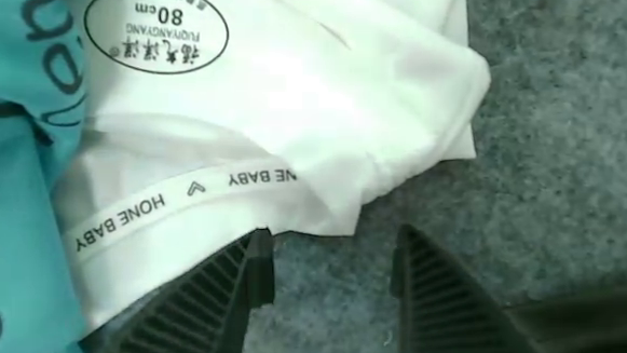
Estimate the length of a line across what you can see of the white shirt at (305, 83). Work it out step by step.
Physical span ≈ 10.1 cm
Edge pixels: (83, 137), (468, 45)
Apparent span = √((468 − 83)² + (137 − 45)²) = 396 px
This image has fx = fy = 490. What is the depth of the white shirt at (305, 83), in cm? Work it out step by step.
Distance = focal length × physical span / apparent span = 490 × 10.1 / 396 = 12.5 cm
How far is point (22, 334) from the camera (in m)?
0.12
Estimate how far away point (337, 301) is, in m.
0.15
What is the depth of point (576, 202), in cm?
15.3
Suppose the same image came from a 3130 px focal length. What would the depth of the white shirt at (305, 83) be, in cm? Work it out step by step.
Distance = focal length × physical span / apparent span = 3130 × 10.1 / 396 = 79.8 cm
